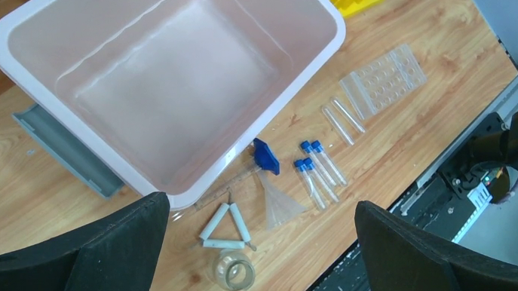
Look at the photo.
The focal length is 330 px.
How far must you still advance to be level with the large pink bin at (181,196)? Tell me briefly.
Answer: That'd be 0.07 meters.
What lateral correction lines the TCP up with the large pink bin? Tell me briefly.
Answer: For the large pink bin: 0.07 meters to the left.
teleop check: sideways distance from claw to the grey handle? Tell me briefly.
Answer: Approximately 0.17 meters to the left.
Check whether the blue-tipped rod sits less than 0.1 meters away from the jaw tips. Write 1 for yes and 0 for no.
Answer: 0
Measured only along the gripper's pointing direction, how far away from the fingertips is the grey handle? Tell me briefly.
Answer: 0.10 meters forward.
